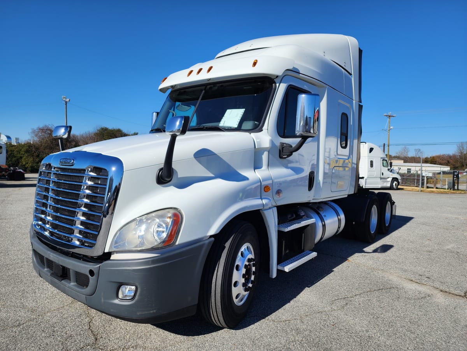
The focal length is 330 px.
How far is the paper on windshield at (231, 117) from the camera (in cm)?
392.0
